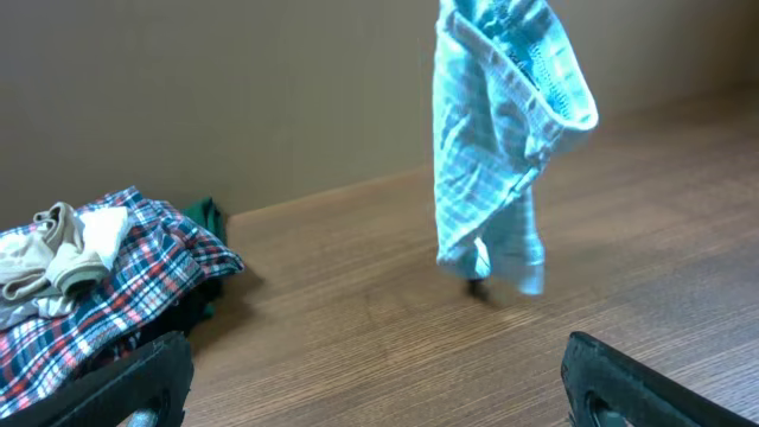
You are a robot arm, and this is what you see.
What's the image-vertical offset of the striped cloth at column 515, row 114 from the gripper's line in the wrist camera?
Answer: up 2.8 cm
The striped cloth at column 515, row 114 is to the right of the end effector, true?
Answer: yes
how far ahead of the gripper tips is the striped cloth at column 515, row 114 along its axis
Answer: 14.6 cm
